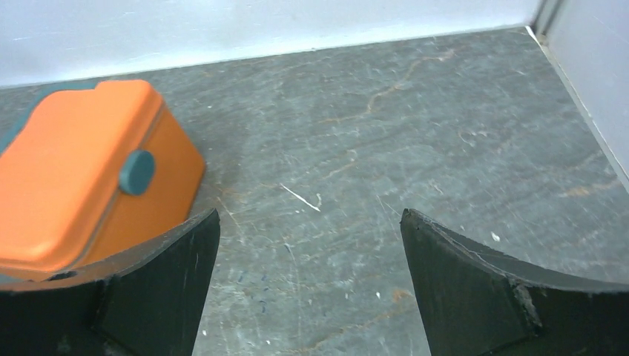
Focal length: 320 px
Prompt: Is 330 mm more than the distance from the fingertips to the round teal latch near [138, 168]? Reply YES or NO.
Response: YES

